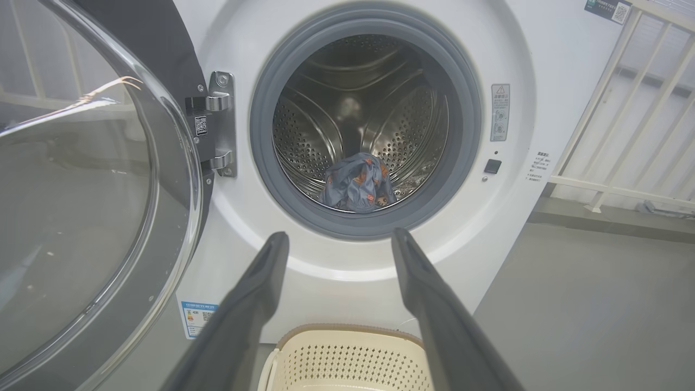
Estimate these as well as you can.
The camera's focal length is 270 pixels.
depth of the grey warning sticker located at (499, 112): 14.1 inches.
the point at (241, 49) camera range: 11.8 inches.
d(the grey warning sticker located at (499, 112), the point at (581, 174)): 48.7 inches.
